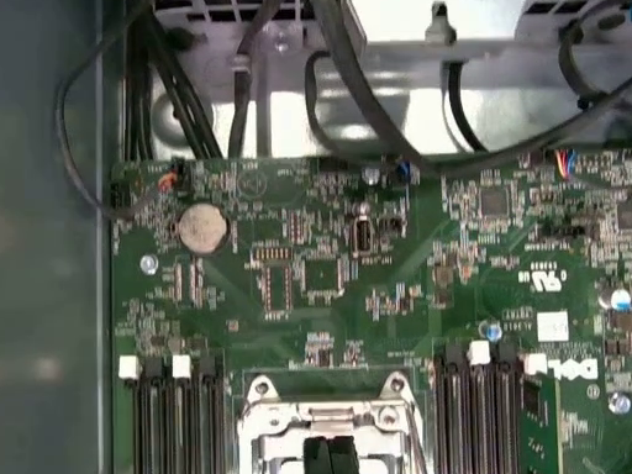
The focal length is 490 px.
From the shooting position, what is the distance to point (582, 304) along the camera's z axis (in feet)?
0.69

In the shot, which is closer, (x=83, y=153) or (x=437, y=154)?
(x=83, y=153)

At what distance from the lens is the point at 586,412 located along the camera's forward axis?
0.675 ft

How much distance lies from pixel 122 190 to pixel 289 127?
0.08 metres

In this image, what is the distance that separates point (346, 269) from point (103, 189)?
107mm

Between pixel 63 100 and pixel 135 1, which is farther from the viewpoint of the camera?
pixel 135 1

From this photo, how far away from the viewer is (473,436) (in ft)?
0.66

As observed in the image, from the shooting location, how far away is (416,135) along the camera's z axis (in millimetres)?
229

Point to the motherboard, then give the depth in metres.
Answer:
(326,273), 0.208 metres

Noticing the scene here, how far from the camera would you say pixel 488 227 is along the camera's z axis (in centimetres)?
21.1

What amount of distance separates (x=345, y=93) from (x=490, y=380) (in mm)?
141

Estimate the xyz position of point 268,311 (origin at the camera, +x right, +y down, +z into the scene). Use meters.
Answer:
(-0.020, 0.032, 0.205)

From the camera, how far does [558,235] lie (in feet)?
0.69

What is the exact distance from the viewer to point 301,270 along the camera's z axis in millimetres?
207

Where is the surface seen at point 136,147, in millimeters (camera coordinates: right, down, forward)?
(-83, -41, 224)

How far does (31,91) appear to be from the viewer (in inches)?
6.08

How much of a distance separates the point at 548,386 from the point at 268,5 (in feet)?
0.61

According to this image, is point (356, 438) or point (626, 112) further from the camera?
point (626, 112)
